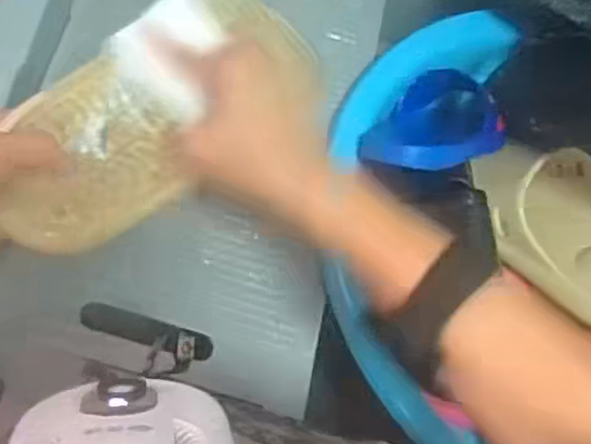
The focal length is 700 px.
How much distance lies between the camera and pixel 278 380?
1.623ft

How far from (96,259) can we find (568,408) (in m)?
0.327

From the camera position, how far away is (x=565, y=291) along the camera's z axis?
2.040 feet

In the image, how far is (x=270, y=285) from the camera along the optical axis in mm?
518

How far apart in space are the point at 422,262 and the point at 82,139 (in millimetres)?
212

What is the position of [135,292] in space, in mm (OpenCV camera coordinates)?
(-119, 53, 506)

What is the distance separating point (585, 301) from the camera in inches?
24.30

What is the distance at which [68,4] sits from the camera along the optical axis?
1.800 feet

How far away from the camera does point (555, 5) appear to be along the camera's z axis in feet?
1.946

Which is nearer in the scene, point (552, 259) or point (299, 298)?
point (299, 298)

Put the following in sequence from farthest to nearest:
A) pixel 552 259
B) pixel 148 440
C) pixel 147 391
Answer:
pixel 552 259 > pixel 147 391 > pixel 148 440

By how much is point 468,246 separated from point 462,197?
3.6 centimetres

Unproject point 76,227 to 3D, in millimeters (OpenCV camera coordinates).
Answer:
(-129, 3, 396)

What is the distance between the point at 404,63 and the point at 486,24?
95mm

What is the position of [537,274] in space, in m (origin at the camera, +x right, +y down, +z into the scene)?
(0.202, 0.046, 0.628)

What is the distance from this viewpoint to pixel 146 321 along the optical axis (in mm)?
492

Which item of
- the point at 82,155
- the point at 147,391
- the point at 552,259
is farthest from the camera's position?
the point at 552,259

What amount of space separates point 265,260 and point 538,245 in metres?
0.259

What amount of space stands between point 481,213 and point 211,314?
212mm

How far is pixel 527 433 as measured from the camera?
33.8 cm

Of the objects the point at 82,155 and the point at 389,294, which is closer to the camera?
the point at 389,294

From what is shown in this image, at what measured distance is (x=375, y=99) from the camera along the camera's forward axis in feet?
1.985

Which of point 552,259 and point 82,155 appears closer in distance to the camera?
point 82,155
